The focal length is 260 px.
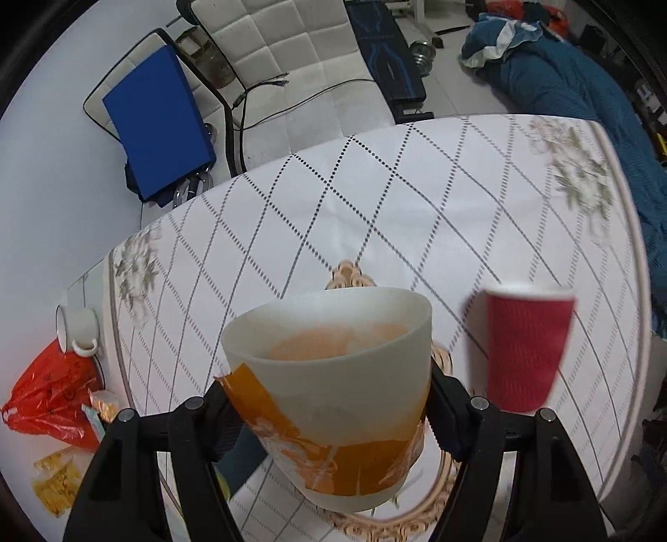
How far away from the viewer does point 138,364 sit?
0.312 metres

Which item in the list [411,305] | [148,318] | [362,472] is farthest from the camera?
[148,318]

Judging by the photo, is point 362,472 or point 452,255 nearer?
point 362,472

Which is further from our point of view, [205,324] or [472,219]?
[205,324]

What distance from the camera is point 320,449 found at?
0.220 feet

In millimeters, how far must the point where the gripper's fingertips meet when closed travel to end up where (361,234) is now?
143

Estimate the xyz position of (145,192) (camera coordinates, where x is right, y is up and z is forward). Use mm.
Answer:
(-619, 297, 630)

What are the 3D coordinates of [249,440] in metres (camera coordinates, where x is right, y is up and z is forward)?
(-0.089, -0.162, 0.218)

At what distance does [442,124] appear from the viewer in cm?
23.0

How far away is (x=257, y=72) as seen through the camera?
1.952ft

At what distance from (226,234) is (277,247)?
0.072 metres

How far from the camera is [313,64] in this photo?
1.991 feet

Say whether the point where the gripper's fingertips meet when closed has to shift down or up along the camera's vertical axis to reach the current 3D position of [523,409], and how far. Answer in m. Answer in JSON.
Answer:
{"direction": "down", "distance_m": 0.069}

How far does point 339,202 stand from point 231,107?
0.783 metres

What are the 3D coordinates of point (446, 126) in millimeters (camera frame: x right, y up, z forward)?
(125, 177, 229)

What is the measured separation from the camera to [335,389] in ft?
0.204

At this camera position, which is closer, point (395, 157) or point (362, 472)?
point (362, 472)

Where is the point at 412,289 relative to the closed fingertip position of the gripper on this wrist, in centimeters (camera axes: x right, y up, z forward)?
(7.3, 3.0, 10.2)

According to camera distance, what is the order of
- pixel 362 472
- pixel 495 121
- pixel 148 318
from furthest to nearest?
pixel 148 318
pixel 495 121
pixel 362 472

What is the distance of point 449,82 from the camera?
34.28 inches

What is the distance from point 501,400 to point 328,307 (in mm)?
172

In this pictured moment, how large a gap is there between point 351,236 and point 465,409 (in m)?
0.199

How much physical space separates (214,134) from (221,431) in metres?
0.865

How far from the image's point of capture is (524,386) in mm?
150

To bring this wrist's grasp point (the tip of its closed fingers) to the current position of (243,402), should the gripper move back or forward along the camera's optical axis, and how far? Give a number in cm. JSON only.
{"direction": "back", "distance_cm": 5.9}

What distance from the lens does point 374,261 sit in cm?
24.1

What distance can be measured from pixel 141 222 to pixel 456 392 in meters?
1.018
